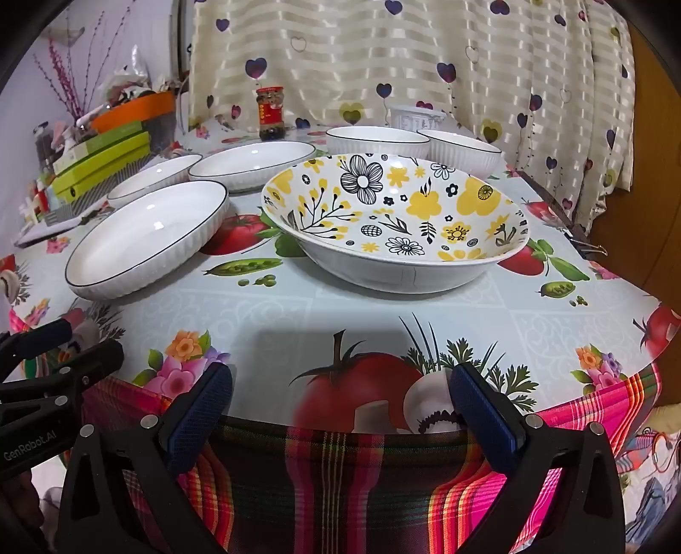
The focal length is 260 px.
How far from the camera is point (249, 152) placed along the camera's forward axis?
360mm

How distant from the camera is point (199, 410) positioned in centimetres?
7.6

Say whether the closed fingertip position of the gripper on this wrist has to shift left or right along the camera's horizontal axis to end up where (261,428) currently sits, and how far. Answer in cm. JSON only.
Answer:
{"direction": "left", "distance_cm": 3.4}

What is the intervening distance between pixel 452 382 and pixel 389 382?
2.9 centimetres

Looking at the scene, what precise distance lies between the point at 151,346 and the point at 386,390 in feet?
0.439

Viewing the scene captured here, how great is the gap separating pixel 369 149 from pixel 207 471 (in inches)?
10.48

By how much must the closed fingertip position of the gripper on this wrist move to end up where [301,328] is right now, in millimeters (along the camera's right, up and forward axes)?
(-21, 16, 8)

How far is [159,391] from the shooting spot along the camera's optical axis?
104 millimetres

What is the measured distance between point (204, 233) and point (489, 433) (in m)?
0.194

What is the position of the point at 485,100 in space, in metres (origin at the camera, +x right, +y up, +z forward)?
(0.408, 0.528, 0.504)

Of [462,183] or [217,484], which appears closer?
[217,484]

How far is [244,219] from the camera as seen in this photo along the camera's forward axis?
22.8 cm

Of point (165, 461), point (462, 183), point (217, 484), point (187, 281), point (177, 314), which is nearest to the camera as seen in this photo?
point (165, 461)

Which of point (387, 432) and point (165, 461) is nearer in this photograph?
point (165, 461)

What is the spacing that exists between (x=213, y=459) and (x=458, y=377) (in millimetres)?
112

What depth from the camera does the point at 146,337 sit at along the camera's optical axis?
12.8 cm

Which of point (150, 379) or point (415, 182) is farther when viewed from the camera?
point (415, 182)

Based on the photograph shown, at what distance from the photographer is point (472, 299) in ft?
0.498

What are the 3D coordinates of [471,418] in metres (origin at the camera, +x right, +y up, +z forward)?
(0.051, -0.049, 0.083)

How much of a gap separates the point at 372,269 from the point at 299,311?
5.4 centimetres

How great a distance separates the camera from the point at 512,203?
155 mm

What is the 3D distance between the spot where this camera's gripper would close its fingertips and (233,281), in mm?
91

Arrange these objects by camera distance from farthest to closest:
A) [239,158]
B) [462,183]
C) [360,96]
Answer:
[360,96], [239,158], [462,183]

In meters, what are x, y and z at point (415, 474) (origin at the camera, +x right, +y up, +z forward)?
(0.031, -0.074, 0.084)

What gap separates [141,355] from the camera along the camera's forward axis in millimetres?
118

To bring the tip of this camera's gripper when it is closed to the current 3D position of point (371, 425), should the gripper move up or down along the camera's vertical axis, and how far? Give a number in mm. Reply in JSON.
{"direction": "down", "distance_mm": 20}

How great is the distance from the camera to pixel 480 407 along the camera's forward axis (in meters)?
0.077
